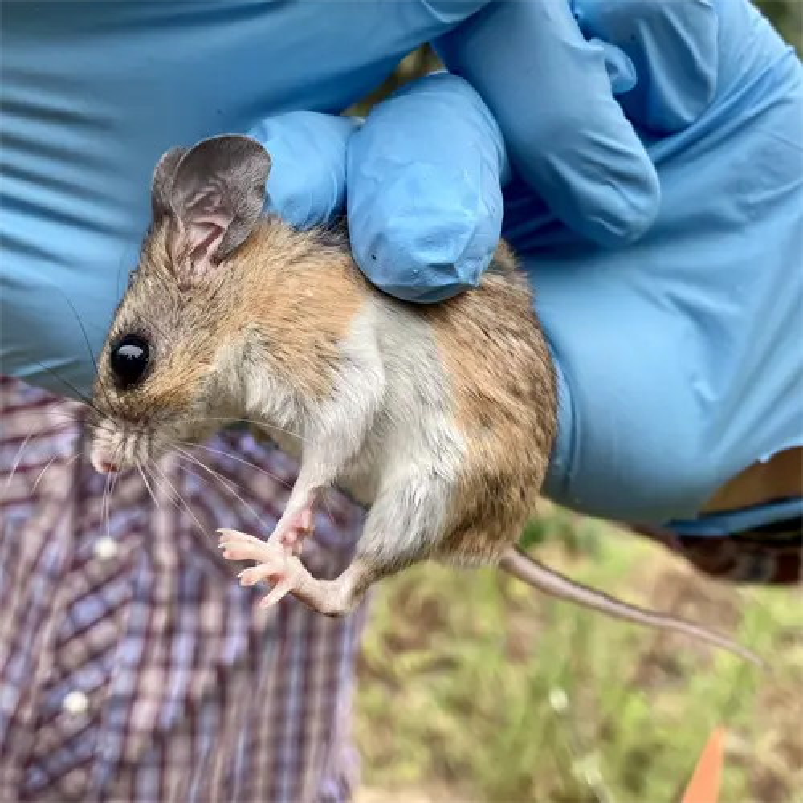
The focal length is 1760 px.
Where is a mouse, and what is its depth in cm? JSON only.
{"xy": [338, 389], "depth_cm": 21.5}
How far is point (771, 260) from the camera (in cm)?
25.8
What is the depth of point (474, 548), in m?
0.23
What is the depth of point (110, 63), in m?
0.22
